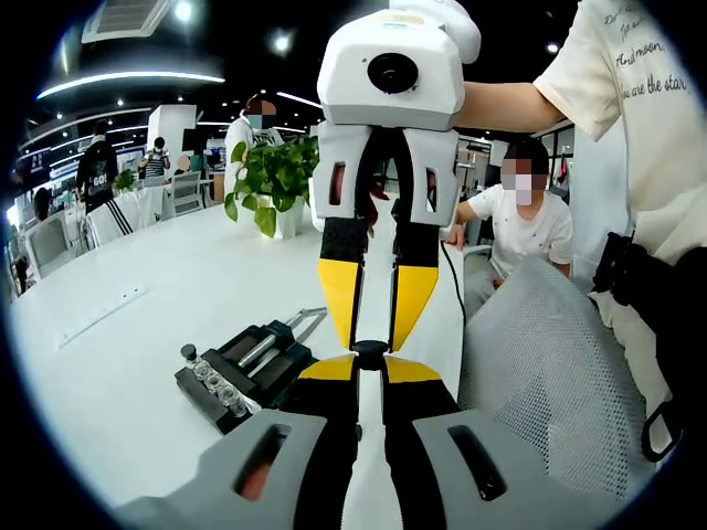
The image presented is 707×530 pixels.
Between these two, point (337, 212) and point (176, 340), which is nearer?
point (337, 212)

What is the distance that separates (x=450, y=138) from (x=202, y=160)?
12.349 ft

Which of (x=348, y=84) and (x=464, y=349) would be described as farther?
(x=464, y=349)

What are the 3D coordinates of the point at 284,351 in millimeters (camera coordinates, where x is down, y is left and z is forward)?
(113, 93, 249)

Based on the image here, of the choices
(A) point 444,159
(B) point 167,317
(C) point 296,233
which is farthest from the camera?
(C) point 296,233

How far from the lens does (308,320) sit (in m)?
0.345

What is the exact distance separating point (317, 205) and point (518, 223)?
955mm

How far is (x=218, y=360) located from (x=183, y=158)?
4.010 m

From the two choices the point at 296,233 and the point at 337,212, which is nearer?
the point at 337,212

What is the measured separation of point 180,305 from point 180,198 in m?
2.634

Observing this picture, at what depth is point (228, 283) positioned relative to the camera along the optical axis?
41.5 cm

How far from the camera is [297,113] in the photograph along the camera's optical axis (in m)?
4.639

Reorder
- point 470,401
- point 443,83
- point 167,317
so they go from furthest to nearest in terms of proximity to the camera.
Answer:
point 167,317 → point 470,401 → point 443,83

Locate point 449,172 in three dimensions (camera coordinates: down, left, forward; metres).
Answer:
(-0.047, -0.048, 0.119)

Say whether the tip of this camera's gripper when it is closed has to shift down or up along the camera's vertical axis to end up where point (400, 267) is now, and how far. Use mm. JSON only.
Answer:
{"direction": "up", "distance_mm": 53}

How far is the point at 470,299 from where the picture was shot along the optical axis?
76.4 cm

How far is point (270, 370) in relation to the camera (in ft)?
0.720

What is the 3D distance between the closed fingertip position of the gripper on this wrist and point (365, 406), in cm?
14.2

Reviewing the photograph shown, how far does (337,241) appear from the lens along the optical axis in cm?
12.1

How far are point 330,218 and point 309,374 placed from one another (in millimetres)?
80

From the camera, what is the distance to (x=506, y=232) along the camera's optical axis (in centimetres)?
85.7

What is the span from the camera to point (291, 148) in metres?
0.574

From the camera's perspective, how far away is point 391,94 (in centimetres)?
9.5

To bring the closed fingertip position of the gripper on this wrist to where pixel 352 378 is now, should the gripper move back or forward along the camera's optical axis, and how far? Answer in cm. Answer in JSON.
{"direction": "back", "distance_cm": 2.9}

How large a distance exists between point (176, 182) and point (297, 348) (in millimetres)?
2885

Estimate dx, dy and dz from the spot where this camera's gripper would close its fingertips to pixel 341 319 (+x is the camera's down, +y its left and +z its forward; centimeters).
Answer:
(-2.6, 1.4, 0.2)

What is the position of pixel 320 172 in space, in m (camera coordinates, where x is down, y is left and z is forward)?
(-0.048, 0.024, 0.127)
